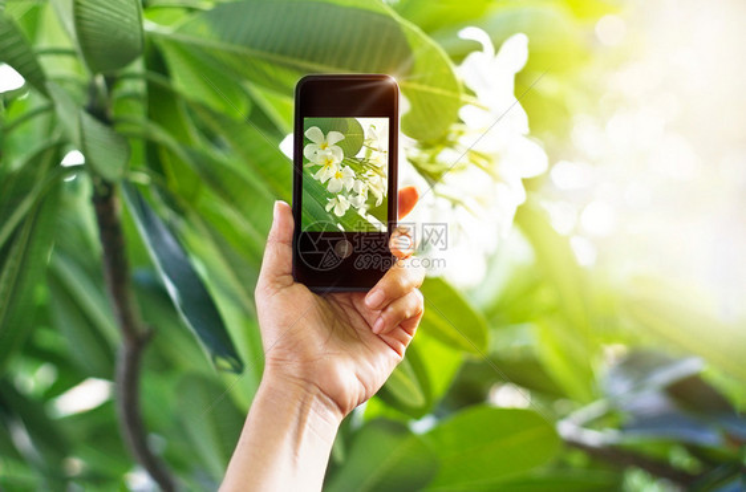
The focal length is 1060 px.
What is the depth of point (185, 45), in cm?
67.7
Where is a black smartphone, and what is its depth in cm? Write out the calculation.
Position in the image: (345, 181)
Edges: (340, 289), (348, 74)
Size in the image = sqrt((348 - 340)^2 + (289 - 74)^2) = 215 px
Actual size ≈ 12.0 cm
Depth = focal length * actual size / size in the image = 1060 * 12.0 / 215 = 59.2 cm
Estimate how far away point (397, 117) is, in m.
0.600
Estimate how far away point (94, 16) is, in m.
0.578
